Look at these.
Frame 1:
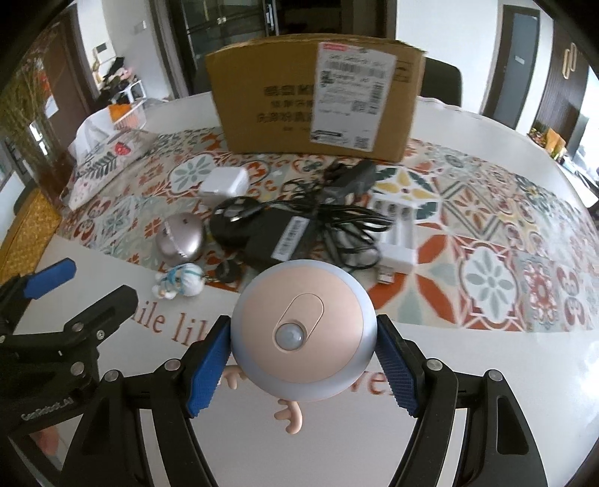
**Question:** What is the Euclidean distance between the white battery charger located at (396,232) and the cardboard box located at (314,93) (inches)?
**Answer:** 6.6 inches

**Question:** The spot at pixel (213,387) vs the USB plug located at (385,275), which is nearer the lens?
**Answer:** the spot at pixel (213,387)

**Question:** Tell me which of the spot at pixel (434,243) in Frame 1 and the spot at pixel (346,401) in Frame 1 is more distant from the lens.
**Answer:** the spot at pixel (434,243) in Frame 1

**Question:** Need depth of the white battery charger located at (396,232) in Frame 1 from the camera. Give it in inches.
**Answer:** 7.8 inches

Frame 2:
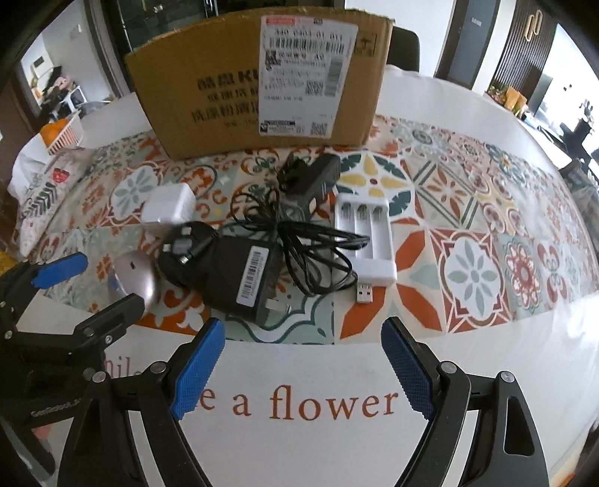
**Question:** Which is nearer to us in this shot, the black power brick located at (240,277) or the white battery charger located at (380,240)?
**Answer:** the black power brick

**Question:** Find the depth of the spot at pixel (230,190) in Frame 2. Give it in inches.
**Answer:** 8.3 inches

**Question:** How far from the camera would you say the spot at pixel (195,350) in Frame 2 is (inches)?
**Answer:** 3.3 inches

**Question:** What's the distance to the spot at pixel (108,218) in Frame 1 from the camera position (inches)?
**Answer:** 10.0 inches

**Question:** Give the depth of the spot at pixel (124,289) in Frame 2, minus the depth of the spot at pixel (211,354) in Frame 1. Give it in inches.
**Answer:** 2.1 inches

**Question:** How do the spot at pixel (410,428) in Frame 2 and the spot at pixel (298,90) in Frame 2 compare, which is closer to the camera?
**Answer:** the spot at pixel (410,428) in Frame 2

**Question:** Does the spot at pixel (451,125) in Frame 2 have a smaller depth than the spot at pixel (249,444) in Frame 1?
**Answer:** no

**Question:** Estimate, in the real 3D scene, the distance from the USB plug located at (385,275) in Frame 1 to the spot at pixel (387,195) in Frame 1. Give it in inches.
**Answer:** 4.0 inches

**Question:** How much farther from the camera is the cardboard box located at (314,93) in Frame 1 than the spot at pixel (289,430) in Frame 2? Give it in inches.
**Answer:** 2.8 inches

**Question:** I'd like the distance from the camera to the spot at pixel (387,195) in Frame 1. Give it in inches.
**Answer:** 9.1 inches

